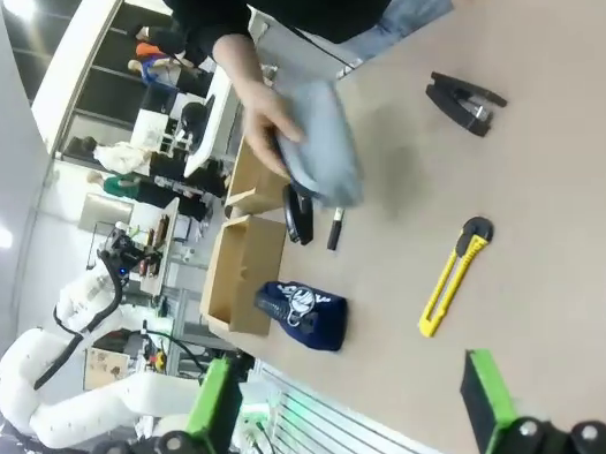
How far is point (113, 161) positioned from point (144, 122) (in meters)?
1.075

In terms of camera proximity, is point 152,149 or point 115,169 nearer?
point 115,169

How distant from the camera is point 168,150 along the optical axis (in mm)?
5111

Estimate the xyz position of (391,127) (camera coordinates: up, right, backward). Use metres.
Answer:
(0.157, 0.136, -0.624)

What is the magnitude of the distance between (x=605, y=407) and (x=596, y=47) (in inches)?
13.53

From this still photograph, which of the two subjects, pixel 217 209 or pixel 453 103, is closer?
pixel 453 103

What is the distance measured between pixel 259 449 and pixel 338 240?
63.6 cm

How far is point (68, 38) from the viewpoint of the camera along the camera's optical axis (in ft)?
17.854

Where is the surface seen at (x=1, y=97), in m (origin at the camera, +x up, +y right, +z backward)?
(1.210, -2.728, -2.921)

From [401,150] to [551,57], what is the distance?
260 millimetres

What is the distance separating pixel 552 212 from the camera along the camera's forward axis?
1.123ft

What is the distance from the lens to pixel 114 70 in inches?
237.87

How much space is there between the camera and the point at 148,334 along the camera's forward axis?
8.276 ft

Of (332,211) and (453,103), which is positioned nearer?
(453,103)

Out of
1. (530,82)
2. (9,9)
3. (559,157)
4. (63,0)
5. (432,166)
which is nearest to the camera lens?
(559,157)

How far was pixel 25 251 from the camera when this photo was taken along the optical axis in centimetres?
504.1

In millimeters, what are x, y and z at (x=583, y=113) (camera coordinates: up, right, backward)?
(116, 270, -328)

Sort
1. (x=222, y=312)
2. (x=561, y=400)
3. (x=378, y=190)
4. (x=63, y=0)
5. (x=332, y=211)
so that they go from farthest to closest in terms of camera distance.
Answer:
(x=63, y=0), (x=222, y=312), (x=332, y=211), (x=378, y=190), (x=561, y=400)

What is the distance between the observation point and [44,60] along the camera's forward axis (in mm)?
5232

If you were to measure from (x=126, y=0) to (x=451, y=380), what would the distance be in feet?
24.274

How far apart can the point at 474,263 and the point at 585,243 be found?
13.4 centimetres

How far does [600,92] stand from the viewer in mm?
311

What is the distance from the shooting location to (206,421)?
0.105 metres
